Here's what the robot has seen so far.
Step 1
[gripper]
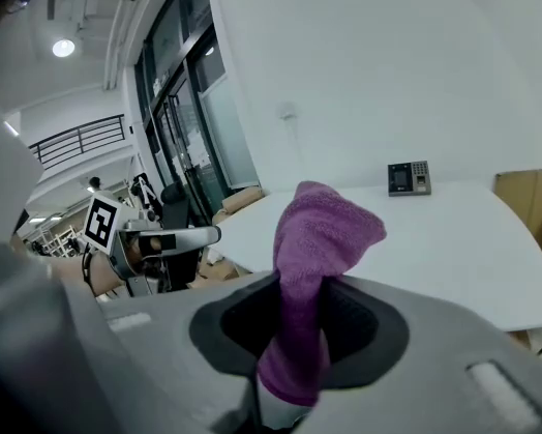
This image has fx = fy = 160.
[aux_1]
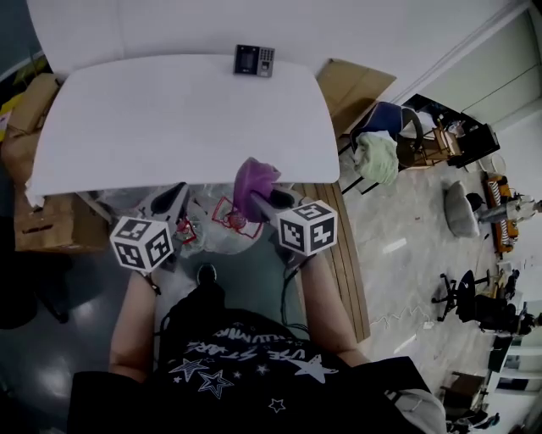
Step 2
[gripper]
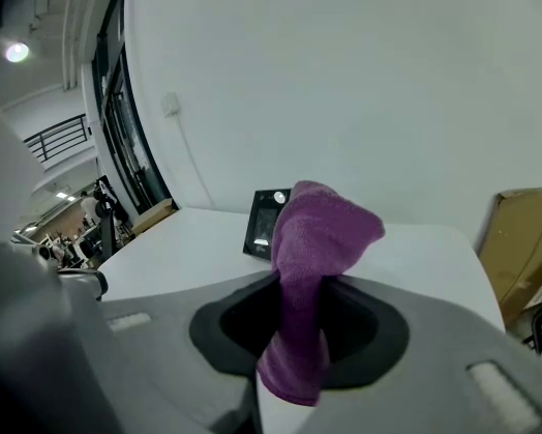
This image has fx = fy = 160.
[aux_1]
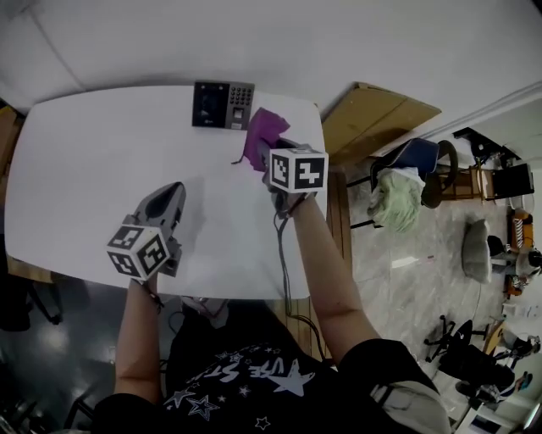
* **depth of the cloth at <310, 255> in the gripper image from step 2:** 3.8 inches
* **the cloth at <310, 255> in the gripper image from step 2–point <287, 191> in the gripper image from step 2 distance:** 7.3 inches
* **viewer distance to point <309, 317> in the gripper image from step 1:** 3.8 inches
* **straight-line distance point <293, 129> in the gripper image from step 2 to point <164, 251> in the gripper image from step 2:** 22.3 inches
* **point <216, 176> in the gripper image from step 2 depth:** 25.0 inches
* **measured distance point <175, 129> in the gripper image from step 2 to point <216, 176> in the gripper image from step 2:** 12.3 inches
